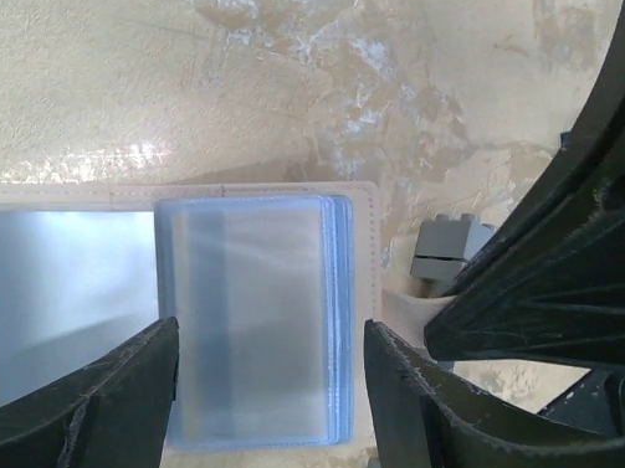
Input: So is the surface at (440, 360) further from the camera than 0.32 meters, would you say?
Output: No.
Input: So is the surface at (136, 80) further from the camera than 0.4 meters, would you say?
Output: No.
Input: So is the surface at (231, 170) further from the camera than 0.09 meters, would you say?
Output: Yes.
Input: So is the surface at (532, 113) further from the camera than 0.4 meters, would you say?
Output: No.
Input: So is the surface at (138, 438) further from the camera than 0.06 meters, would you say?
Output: Yes.
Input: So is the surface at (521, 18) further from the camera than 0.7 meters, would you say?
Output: No.
